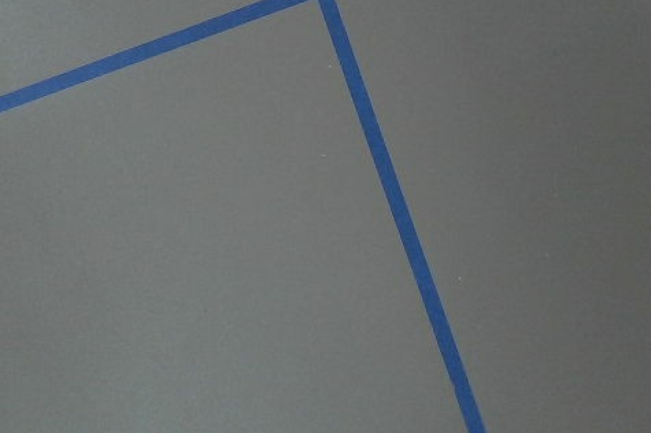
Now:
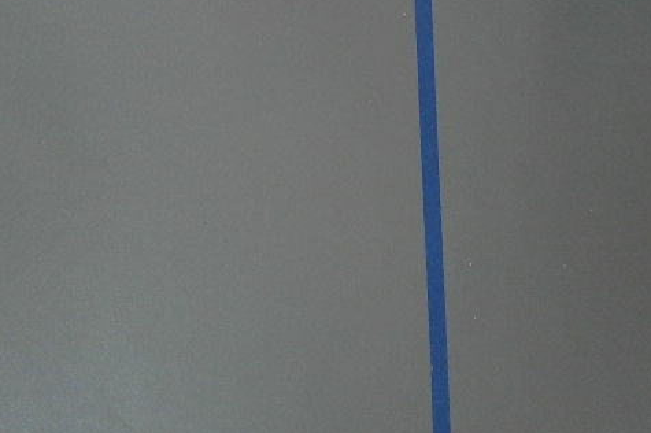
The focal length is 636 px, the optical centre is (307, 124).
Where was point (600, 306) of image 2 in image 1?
[594, 283]
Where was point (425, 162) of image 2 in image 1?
[390, 196]
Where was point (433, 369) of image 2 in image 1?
[455, 386]
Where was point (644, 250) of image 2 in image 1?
[619, 219]
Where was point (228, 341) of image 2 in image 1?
[259, 413]
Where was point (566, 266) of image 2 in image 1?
[550, 255]
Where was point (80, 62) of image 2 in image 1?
[53, 195]
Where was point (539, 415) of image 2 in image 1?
[568, 403]
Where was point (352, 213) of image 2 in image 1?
[337, 261]
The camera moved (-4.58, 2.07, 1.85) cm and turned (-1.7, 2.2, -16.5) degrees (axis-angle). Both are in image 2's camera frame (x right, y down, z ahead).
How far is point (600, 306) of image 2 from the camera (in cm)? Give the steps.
In image 1: (594, 283)
Lens distortion: small
Without the rotation = (594, 283) rotated by (1.7, -2.2, 16.5) degrees = (511, 331)
Shift in x = 511 - 600 = -89 px
Pixels from centre = 511 - 307 = 204 px
Depth = (focal length * move right - pixels from centre * move ahead) / shift = (636 * (-4.58) - 204 * 1.85) / (-89) = (-2912.88 - 377.4) / (-89) = -3290.28 / (-89) = 37.0 cm
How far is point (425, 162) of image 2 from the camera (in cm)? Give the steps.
In image 1: (390, 196)
Lens distortion: small
Without the rotation = (390, 196) rotated by (1.7, -2.2, 16.5) degrees = (344, 194)
Shift in x = 344 - 425 = -81 px
Pixels from centre = 344 - 307 = 37 px
Depth = (focal length * move right - pixels from centre * move ahead) / shift = (636 * (-4.58) - 37 * 1.85) / (-81) = (-2912.88 - 68.45) / (-81) = -2981.33 / (-81) = 36.8 cm
